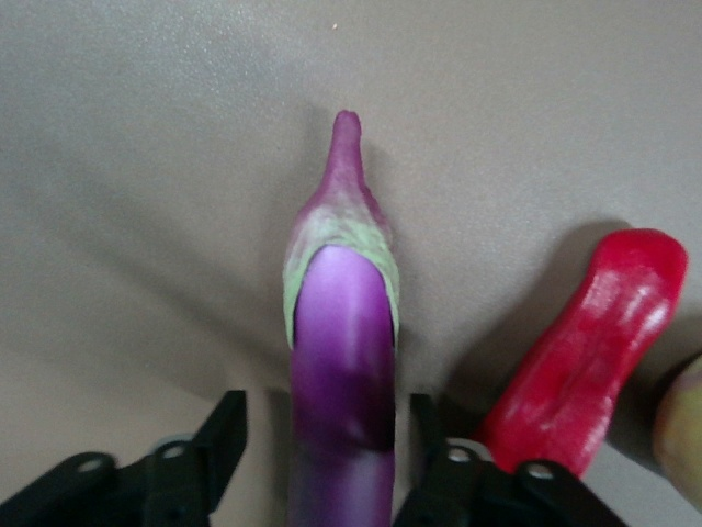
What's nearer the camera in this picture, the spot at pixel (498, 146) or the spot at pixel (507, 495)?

spot at pixel (507, 495)

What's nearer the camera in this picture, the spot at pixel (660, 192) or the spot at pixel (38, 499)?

spot at pixel (38, 499)

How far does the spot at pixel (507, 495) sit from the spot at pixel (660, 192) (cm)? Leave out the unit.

12.1

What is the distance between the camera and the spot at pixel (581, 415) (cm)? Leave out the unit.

13.6

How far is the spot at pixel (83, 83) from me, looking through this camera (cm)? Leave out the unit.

14.7

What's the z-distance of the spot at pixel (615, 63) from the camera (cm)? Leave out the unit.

14.4

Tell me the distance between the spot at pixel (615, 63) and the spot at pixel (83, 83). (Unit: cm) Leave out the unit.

18.4

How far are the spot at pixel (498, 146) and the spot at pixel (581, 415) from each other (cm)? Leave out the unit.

9.4

